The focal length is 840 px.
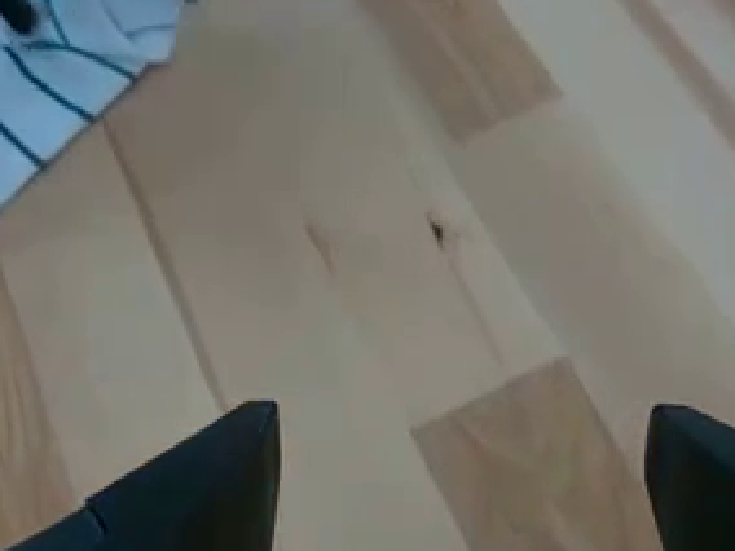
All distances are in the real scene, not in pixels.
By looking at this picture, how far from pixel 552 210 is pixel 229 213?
0.10m

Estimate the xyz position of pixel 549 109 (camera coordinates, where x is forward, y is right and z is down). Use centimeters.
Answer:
(25.8, 5.6, -5.1)

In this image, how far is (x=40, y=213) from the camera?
0.858 ft

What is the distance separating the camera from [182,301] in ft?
0.80

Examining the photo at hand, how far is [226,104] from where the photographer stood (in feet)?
0.89

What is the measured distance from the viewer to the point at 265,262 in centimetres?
24.6

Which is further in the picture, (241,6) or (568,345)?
(241,6)

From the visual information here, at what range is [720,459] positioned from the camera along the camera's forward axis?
0.276 ft

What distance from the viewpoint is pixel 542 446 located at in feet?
0.70

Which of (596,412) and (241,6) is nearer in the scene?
(596,412)

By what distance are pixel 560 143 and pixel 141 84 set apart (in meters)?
0.14

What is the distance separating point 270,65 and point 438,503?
0.15 metres

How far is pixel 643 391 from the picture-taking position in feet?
0.72

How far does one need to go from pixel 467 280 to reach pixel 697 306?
63mm

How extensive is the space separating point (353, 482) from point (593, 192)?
0.355 ft

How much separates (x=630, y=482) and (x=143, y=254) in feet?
0.50

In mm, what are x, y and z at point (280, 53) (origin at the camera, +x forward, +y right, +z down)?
(279, -28, -73)

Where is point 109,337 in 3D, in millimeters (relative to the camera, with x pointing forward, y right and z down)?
(241, -73, 18)

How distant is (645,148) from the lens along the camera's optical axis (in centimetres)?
24.9

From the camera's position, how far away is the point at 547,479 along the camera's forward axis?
0.693 ft
